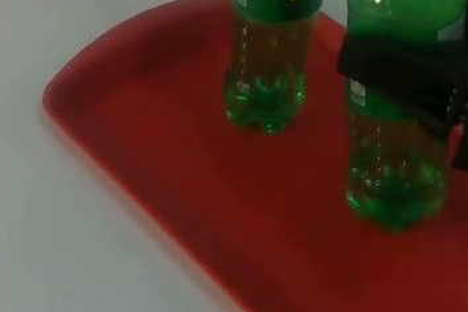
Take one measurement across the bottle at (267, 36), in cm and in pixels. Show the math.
Real size ≈ 5.3 cm
Endpoints: (232, 33), (310, 40)
Size in pixels = √((310 - 232)² + (40 - 33)²) = 78 px
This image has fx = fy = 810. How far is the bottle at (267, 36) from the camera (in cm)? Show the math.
Distance from the camera = focal length × real size / size in pixels = 810 × 5.3 / 78 = 55.0 cm
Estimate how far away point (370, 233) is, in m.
0.542
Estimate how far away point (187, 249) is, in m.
0.518
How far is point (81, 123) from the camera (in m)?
0.606
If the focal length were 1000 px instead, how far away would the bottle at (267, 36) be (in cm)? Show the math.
Distance from the camera = focal length × real size / size in pixels = 1000 × 5.3 / 78 = 67.9 cm
